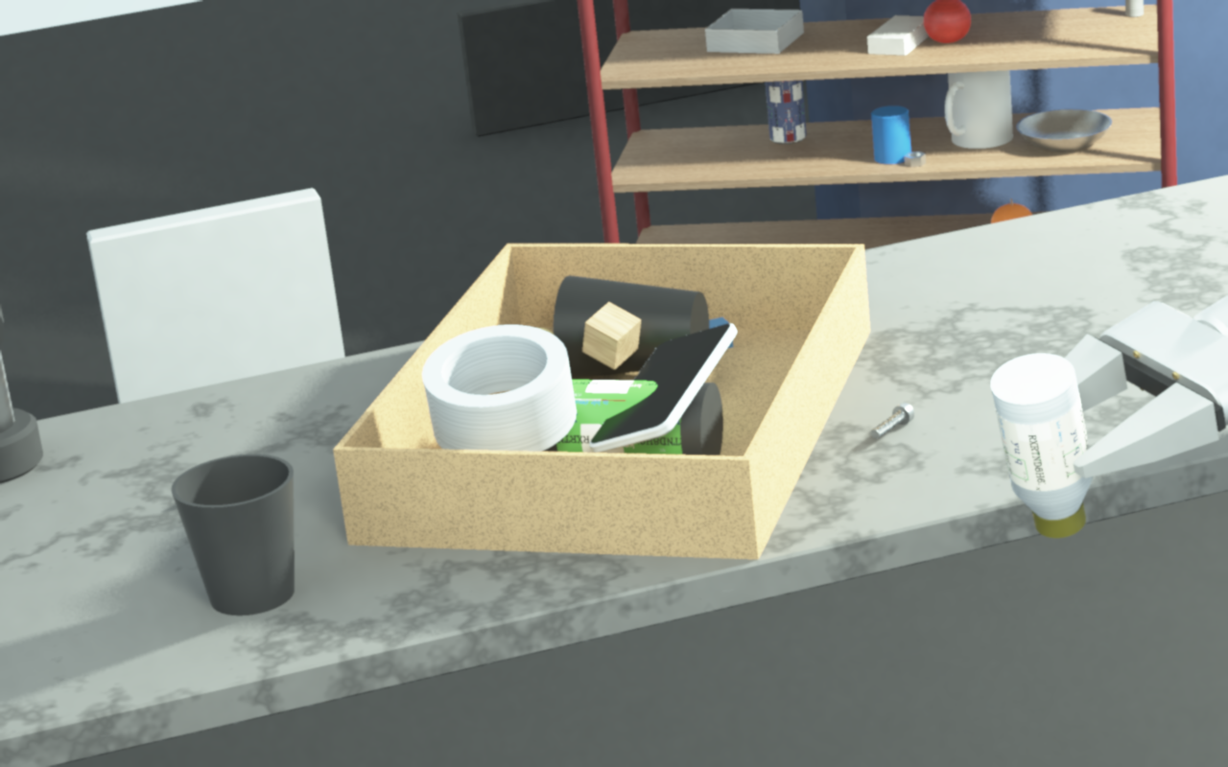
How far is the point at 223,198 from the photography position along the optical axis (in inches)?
197.30

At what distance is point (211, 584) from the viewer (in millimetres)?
1871

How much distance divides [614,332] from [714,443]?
139 millimetres

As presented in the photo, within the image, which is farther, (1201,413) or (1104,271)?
(1104,271)

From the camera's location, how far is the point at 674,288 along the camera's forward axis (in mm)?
2248

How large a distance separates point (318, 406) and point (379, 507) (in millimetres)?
277

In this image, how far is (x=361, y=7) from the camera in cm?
615.2

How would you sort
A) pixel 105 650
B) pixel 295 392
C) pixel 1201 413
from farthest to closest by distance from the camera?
pixel 295 392
pixel 105 650
pixel 1201 413

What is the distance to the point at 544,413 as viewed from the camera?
6.342ft

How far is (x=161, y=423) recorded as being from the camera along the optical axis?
7.214 feet

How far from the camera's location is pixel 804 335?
2221mm

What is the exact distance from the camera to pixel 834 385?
6.872 feet

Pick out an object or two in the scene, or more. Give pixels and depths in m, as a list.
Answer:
- block (611, 336): 2.084 m
- bottle (1043, 439): 1.553 m

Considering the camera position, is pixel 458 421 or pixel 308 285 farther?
pixel 308 285

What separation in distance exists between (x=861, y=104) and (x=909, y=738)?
1.291 metres

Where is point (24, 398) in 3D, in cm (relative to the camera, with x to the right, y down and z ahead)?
(-90.4, 2.3, 422.4)

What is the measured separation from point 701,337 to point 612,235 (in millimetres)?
1884

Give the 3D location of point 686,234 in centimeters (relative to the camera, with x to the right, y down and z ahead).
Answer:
(10.8, -22.3, 411.2)
